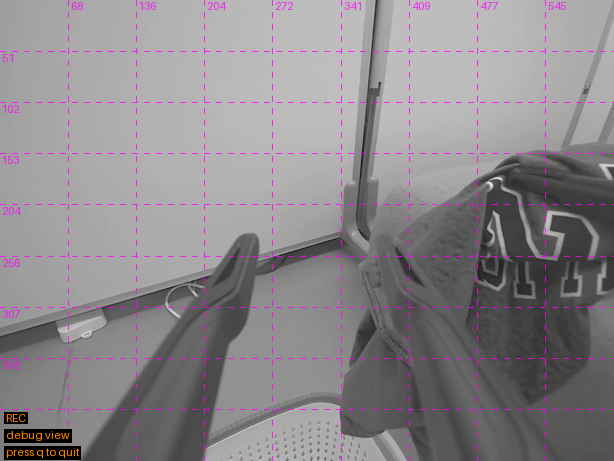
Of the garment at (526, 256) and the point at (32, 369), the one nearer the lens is the garment at (526, 256).
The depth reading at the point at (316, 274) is 90.4cm.
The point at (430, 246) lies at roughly 16.6cm from the camera.
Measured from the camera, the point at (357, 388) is 19.4cm away.
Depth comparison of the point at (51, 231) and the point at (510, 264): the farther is the point at (51, 231).
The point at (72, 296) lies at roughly 68.8cm from the camera.
